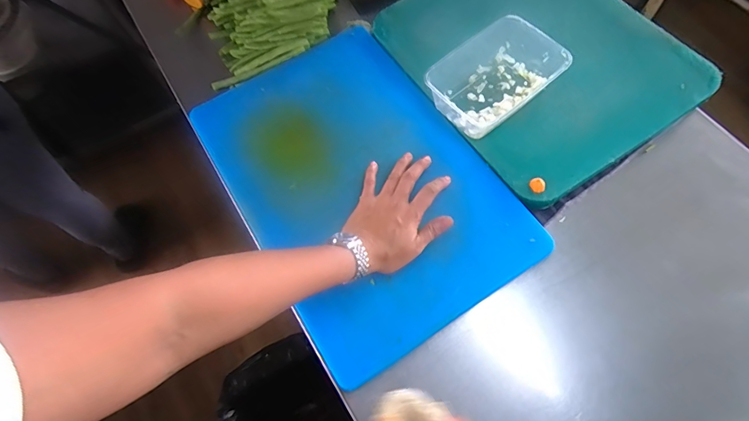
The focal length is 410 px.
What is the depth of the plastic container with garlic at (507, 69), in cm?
55.9
